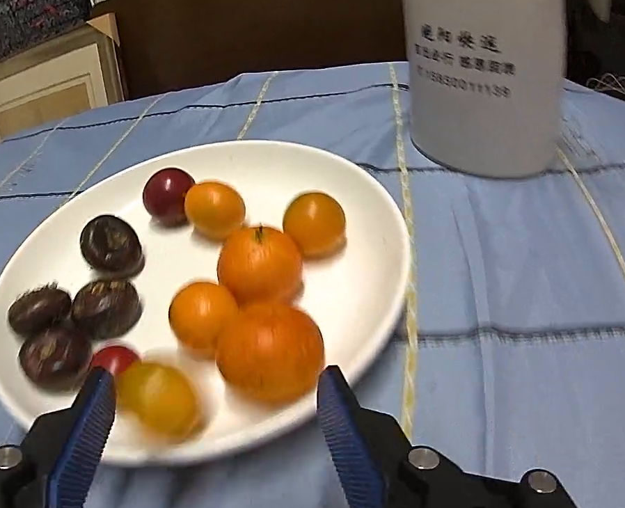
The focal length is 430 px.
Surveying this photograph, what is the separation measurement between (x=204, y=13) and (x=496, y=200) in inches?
37.86

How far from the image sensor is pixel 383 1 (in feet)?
3.019

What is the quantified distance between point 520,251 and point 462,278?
0.052 meters

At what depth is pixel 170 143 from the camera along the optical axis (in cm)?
42.7

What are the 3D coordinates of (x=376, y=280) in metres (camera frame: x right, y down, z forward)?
(0.034, 0.014, 0.226)

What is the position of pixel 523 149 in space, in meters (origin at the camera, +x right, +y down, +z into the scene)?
(0.169, -0.080, 0.301)

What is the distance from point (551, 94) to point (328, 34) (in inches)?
32.84

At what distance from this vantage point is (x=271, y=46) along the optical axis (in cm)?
100.6

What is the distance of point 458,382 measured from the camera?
19.5cm

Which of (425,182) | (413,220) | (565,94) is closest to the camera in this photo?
(413,220)

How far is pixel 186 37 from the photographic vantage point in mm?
993

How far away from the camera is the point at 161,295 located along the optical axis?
0.249m

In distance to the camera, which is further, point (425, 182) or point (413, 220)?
point (425, 182)

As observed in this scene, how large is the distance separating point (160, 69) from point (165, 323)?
3.374ft

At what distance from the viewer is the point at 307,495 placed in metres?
0.160

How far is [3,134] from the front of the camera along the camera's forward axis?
3.586 feet

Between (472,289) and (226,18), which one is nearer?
(472,289)

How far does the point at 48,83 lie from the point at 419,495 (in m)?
1.351

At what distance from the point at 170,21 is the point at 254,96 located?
0.703 metres

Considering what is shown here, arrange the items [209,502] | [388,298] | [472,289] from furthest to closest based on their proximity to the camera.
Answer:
[472,289] → [388,298] → [209,502]

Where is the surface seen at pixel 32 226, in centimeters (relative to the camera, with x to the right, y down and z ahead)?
(-26.3, -2.8, 34.3)

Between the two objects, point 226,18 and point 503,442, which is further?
point 226,18

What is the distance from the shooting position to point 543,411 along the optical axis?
0.576 ft
